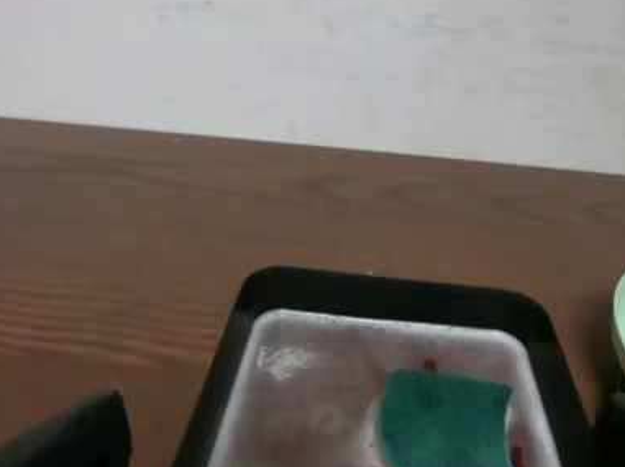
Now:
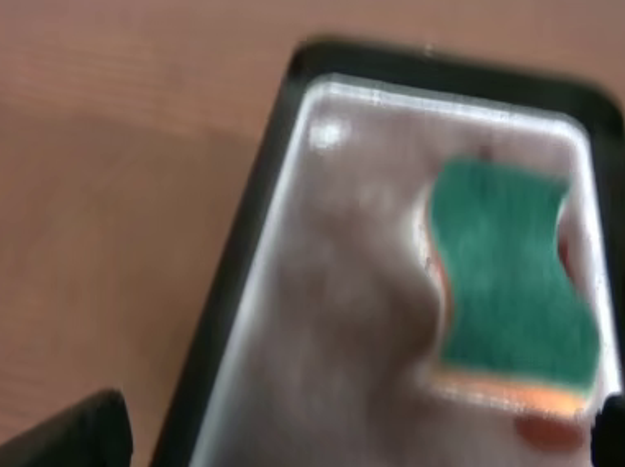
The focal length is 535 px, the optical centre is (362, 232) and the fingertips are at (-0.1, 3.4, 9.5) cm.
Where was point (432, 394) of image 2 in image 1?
out of view
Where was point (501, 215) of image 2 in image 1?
[449, 426]
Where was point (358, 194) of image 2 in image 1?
[307, 417]
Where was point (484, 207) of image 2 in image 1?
[432, 419]
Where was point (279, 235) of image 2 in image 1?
[227, 466]
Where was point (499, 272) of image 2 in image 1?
out of view
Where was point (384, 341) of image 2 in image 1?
out of view
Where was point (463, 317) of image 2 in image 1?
out of view
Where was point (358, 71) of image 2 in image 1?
[304, 298]
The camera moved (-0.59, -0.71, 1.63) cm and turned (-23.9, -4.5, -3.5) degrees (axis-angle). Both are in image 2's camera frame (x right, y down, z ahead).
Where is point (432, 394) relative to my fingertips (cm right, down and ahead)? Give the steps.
Same point in image 1: out of view, so can't triangulate
Estimated depth ≈ 22.8 cm
Right of the camera = (x - centre x) · depth / focal length = (432 - 362) · 22.8 / 535 = 3.0 cm
Down from the camera = (y - centre y) · depth / focal length = (394 - 232) · 22.8 / 535 = 6.9 cm
Offset = (right, down, depth) - fingertips = (3.0, 6.9, 22.8) - (-0.1, 3.4, 9.5) = (3.1, 3.5, 13.3) cm
Would the fingertips close on that exact spot? no
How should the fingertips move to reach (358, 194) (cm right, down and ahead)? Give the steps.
Same point in image 1: (307, 417)
Lens distortion: small
With the camera's turn undone = (307, 417) rotated by (23.9, 4.5, 3.5) degrees = (348, 184)
Parallax in x = 348 - 358 = -10 px
Pixels from centre = 348 - 362 = -14 px
Depth = (focal length · move right - pixels from centre · move ahead) / parallax = (535 · (-0.59) - (-14) · 1.63) / (-10) = (-315.65 - (-22.82)) / (-10) = -292.83 / (-10) = 29.3 cm
Right of the camera = (x - centre x) · depth / focal length = (358 - 362) · 29.3 / 535 = -0.2 cm
Down from the camera = (y - centre y) · depth / focal length = (194 - 232) · 29.3 / 535 = -2.1 cm
Offset = (right, down, depth) - fingertips = (-0.2, -2.1, 29.3) - (-0.1, 3.4, 9.5) = (-0.1, -5.5, 19.8) cm
Would the fingertips close on that exact spot? no
